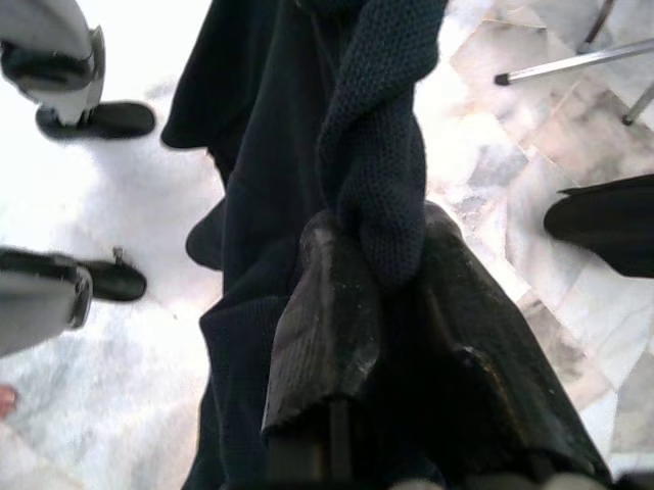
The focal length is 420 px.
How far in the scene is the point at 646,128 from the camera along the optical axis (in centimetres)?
112.7

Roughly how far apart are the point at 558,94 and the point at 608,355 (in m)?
0.678

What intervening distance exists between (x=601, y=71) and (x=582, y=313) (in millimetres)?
643

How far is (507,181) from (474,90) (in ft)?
0.752

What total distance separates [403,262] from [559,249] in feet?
3.629

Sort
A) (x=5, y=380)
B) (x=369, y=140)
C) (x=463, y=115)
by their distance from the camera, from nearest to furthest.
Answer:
1. (x=369, y=140)
2. (x=5, y=380)
3. (x=463, y=115)

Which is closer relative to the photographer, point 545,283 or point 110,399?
point 110,399

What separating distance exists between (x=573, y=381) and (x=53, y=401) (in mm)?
1110

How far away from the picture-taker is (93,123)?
0.685 metres

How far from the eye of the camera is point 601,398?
102.5 cm

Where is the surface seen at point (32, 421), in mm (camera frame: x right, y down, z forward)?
(-483, 296, 673)

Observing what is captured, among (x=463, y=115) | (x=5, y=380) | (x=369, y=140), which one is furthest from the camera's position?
(x=463, y=115)

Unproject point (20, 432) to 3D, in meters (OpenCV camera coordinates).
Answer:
(-0.497, 0.312, 0.669)

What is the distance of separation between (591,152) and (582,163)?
43 mm

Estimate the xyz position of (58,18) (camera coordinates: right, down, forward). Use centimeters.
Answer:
(-23.2, -19.2, 35.6)

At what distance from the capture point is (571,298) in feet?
3.333

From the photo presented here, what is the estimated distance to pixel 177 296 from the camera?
29.18 inches

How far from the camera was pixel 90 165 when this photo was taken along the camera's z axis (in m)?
0.706

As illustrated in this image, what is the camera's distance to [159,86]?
2.559 ft

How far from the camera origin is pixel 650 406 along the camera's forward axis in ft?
3.513

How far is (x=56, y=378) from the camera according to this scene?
0.682 meters

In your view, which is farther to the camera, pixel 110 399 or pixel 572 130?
pixel 572 130

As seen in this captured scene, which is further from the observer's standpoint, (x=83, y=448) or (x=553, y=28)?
(x=553, y=28)
